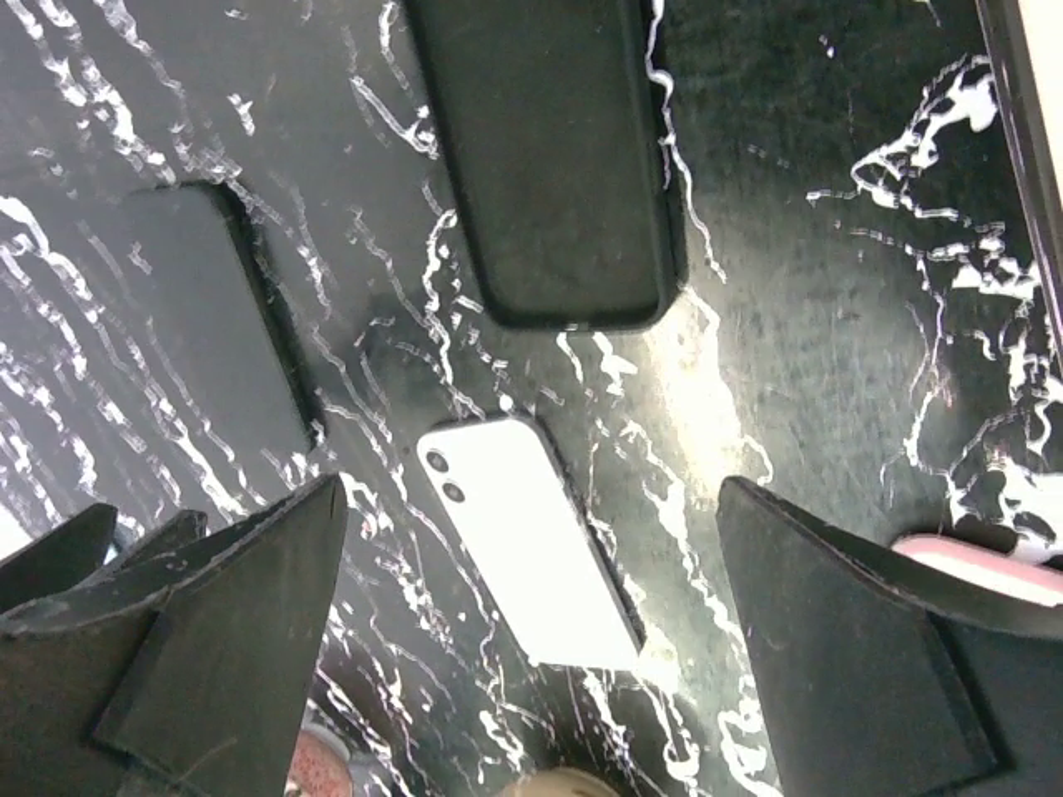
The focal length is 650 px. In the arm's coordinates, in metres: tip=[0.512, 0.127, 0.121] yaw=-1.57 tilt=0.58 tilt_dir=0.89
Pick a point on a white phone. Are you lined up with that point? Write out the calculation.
White phone: at (532, 542)
Spot straight below the gripper: (669, 327)
Error right in the picture ≈ -0.055 m
Error up in the picture ≈ -0.118 m
Picture right, in the arm's axes = (cos(yaw), sin(yaw)) = (cos(-1.57), sin(-1.57)) = (0.001, -1.000)
Picture up, in the arm's axes = (-sin(yaw), cos(yaw)) = (1.000, 0.001)
Move = error right × picture right + error up × picture up = -0.055 × (0.001, -1.000) + (-0.118) × (1.000, 0.001) = (-0.118, 0.055) m
New position = tip + move = (0.512, 0.127) + (-0.118, 0.055) = (0.394, 0.182) m
Length of the move = √((-0.118)² + 0.055²) = 0.130 m
Lined up (within 0.02 m)? 0.130 ≥ 0.02, so no
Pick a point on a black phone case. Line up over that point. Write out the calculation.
Black phone case: at (547, 151)
Spot straight below the gripper: (669, 327)
Error right in the picture ≈ -0.046 m
Error up in the picture ≈ 0.057 m
Picture right, in the arm's axes = (cos(yaw), sin(yaw)) = (cos(-1.57), sin(-1.57)) = (0.001, -1.000)
Picture up, in the arm's axes = (-sin(yaw), cos(yaw)) = (1.000, 0.001)
Move = error right × picture right + error up × picture up = -0.046 × (0.001, -1.000) + 0.057 × (1.000, 0.001) = (0.057, 0.046) m
New position = tip + move = (0.512, 0.127) + (0.057, 0.046) = (0.569, 0.173) m
Length of the move = √(0.057² + 0.046²) = 0.073 m
Lined up before moving (within 0.02 m)? 0.073 ≥ 0.02, so no
